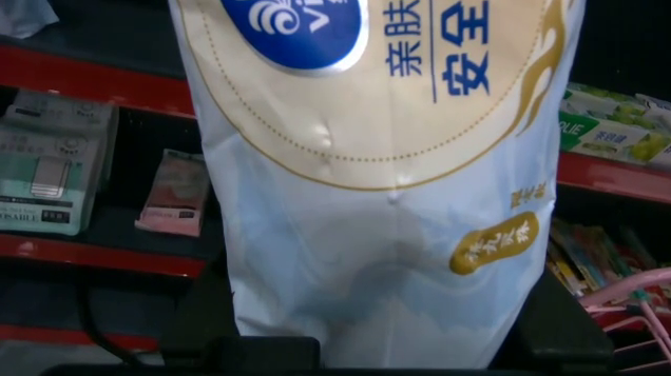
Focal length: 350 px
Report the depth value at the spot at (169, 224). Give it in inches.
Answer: 26.6 inches
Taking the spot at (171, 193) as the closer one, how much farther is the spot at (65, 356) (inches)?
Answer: 8.5 inches
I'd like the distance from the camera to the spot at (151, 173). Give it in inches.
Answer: 30.2 inches
